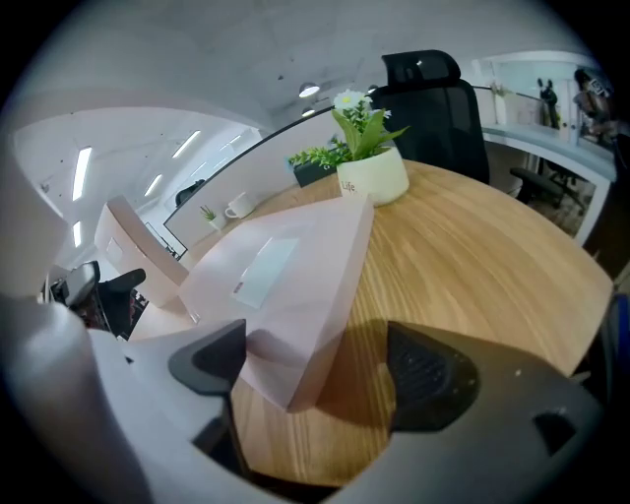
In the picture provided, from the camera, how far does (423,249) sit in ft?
0.426

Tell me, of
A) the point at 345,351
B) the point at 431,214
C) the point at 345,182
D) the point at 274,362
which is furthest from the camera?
the point at 345,182

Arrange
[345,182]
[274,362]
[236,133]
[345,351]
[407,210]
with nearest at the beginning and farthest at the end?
[274,362]
[345,351]
[407,210]
[345,182]
[236,133]

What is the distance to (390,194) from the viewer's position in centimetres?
20.3

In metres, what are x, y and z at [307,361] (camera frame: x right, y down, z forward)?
(-0.004, 0.061, 0.069)

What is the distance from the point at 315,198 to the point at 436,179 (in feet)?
0.909

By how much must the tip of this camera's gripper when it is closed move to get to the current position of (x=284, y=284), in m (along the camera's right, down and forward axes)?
(-0.016, -0.025, 0.007)

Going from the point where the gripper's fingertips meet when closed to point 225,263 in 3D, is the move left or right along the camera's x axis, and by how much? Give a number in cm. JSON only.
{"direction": "left", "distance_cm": 10.0}

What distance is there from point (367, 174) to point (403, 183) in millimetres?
60

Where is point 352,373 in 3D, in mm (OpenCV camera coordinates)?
(26, 85, 82)

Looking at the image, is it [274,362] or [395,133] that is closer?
[274,362]

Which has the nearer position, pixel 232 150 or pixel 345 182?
pixel 345 182

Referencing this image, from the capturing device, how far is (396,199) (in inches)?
8.30

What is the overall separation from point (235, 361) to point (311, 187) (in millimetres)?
504

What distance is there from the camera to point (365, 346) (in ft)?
0.304

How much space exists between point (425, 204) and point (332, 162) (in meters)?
0.158

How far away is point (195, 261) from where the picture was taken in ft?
1.601

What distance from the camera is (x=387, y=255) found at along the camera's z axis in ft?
0.479

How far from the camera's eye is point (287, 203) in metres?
0.459

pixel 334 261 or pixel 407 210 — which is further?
pixel 407 210

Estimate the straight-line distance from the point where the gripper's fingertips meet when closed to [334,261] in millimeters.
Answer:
49

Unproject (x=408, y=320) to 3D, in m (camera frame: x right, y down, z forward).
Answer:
(0.069, 0.052, 0.093)

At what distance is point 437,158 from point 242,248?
2.370 feet

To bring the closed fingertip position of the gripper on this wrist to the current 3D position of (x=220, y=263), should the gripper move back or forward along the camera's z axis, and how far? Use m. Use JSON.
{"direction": "forward", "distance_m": 0.065}

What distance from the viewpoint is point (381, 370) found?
0.272 ft

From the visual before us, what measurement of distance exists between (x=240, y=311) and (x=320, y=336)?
7.2cm

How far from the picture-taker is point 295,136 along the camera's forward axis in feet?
1.751
